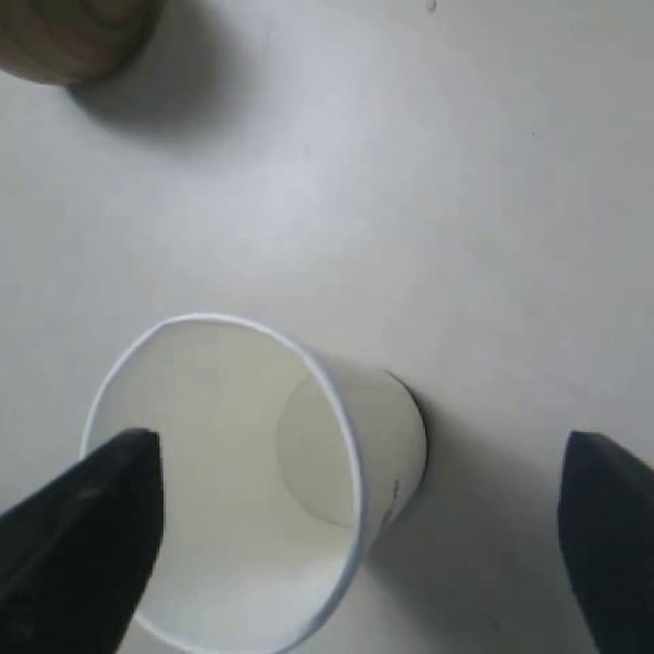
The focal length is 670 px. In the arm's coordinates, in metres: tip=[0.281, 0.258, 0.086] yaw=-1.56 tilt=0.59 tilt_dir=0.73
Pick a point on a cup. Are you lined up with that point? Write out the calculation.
Cup: pixel (293, 443)
Going straight down, the gripper lands at: (487, 426)
Error right in the image: about -0.065 m
Error up in the image: about -0.009 m
Image right, in the arm's axes = (cos(yaw), sin(yaw)) = (cos(-1.56), sin(-1.56)) = (0.011, -1.000)
Image up, in the arm's axes = (-sin(yaw), cos(yaw)) = (1.000, 0.011)
Move = error right * image right + error up * image up = -0.065 * (0.011, -1.000) + (-0.009) * (1.000, 0.011) = (-0.010, 0.065) m
Target = tip + move = (0.281, 0.258) + (-0.010, 0.065) = (0.271, 0.323) m
Length of the move = sqrt((-0.010)^2 + 0.065^2) = 0.066 m
Lined up (within 0.02 m)? 0.066 >= 0.02, so no
